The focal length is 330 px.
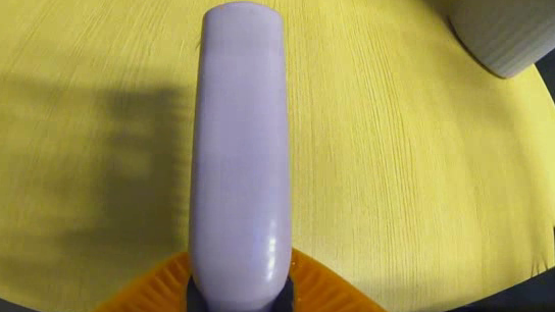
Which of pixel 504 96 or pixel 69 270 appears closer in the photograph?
pixel 69 270

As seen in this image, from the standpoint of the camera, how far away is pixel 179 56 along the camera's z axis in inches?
11.13

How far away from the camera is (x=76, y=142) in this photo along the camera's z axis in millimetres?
221

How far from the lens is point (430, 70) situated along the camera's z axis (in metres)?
0.41

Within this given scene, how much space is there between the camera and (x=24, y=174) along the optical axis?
0.642 ft

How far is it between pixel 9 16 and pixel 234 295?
366 millimetres

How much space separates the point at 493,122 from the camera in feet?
1.36

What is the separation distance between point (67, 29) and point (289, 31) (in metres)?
0.24

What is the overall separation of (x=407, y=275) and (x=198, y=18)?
0.36 metres

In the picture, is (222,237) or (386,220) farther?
(386,220)

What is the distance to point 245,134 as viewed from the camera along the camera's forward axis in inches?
4.73

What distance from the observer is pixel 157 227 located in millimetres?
221

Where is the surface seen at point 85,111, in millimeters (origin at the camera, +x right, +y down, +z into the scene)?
(-157, -36, 231)

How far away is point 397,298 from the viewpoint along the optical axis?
0.26 m

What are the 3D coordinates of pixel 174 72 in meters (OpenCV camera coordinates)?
(-0.092, -0.084, 0.274)

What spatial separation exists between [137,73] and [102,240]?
0.540ft

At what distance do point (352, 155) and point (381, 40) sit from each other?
0.20 m

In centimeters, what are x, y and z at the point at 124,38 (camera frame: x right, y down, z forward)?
(-14.7, -12.6, 27.0)

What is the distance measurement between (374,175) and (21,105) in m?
0.33

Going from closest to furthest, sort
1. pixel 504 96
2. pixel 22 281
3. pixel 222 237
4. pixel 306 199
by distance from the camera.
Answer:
pixel 222 237 < pixel 22 281 < pixel 306 199 < pixel 504 96

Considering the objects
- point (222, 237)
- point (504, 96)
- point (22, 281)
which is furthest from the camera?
point (504, 96)

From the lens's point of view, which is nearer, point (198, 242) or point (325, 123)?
point (198, 242)

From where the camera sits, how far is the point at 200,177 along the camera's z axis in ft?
0.38
